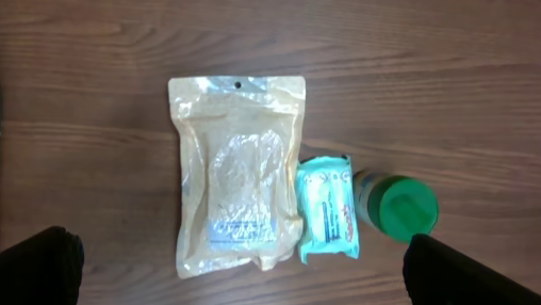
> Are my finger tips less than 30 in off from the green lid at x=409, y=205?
yep
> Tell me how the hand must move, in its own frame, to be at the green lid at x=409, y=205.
right 7.0 in, down 6.2 in, forward 8.4 in
